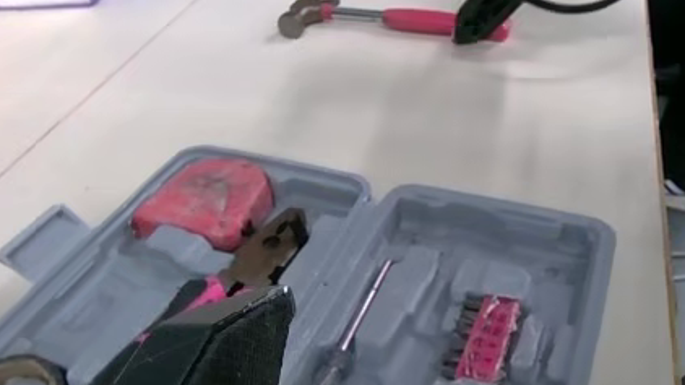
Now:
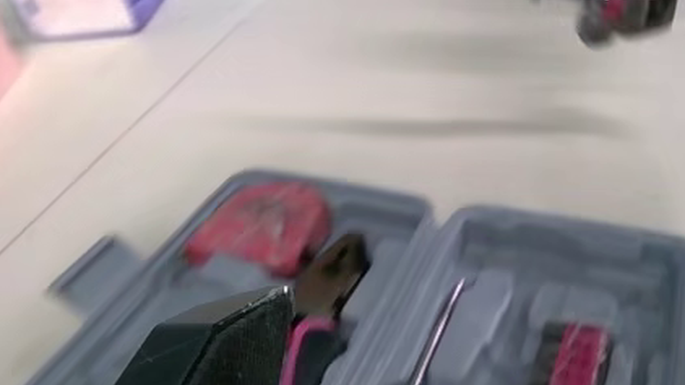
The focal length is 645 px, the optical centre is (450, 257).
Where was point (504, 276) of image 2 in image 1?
[431, 252]
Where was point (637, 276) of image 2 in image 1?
[554, 255]
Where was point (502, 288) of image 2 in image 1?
[428, 262]
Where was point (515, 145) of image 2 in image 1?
[454, 129]
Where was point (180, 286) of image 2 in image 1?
[128, 255]
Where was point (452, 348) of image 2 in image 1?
[377, 316]
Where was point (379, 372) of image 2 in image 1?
[308, 337]
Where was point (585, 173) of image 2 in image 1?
[518, 157]
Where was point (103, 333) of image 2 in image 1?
[49, 298]
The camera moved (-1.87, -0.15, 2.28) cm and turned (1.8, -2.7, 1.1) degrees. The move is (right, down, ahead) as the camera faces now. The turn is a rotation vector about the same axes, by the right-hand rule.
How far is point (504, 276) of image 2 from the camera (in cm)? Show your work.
Match in image 1: (431, 252)
Lens distortion: small
With the camera's turn undone = (431, 252) rotated by (-1.8, 2.7, -1.1) degrees = (462, 272)
Parallax in x = 462 - 504 = -42 px
Pixels from centre = 462 - 450 = 12 px
Depth = (focal length * move right - pixels from centre * move ahead) / parallax = (645 * (-1.87) - 12 * 2.28) / (-42) = (-1206.15 - 27.36) / (-42) = -1233.51 / (-42) = 29.4 cm
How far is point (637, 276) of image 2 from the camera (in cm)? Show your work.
Match in image 1: (554, 255)
Lens distortion: small
With the camera's turn undone = (554, 255) rotated by (-1.8, 2.7, -1.1) degrees = (586, 273)
Parallax in x = 586 - 637 = -51 px
Pixels from centre = 586 - 450 = 136 px
Depth = (focal length * move right - pixels from centre * move ahead) / parallax = (645 * (-1.87) - 136 * 2.28) / (-51) = (-1206.15 - 310.08) / (-51) = -1516.23 / (-51) = 29.7 cm
